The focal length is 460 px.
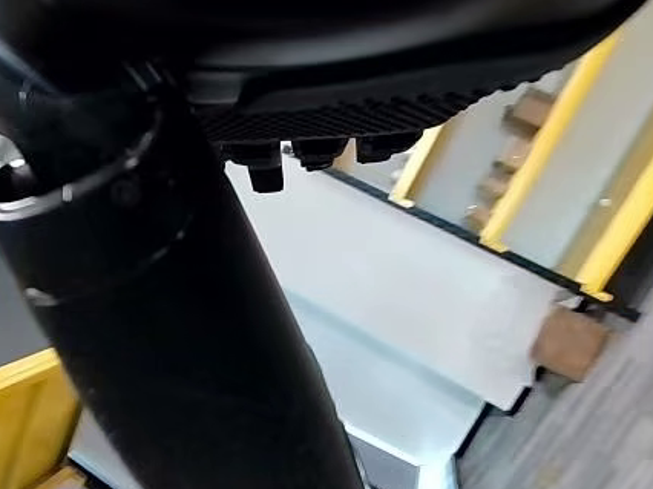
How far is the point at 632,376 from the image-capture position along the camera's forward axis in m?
1.470

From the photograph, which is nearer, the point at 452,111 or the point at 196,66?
the point at 196,66

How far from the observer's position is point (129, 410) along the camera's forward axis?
0.192 feet

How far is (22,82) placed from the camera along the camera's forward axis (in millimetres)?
48

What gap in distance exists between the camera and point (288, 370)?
0.216ft

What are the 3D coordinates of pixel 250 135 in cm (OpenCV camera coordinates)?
(-1.3, -1.9, 7.8)

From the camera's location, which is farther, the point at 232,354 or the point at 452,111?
the point at 452,111

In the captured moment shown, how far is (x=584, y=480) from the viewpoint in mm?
1401

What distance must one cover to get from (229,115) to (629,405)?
65.73 inches

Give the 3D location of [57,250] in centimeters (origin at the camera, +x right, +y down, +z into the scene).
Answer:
(-3.2, 0.1, 5.1)

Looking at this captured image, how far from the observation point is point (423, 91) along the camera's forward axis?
65 mm

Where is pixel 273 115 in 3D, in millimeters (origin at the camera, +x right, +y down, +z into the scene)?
(-8, -20, 70)

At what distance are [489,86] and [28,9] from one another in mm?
56

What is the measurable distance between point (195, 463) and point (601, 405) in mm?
1763

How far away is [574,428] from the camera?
158.8 centimetres

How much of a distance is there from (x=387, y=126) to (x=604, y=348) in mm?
1887

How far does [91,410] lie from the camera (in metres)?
0.061

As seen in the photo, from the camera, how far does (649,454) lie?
1.230 meters

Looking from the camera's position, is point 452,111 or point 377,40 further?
point 452,111

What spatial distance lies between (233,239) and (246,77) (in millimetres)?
20

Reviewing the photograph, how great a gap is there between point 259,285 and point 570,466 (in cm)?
175.1
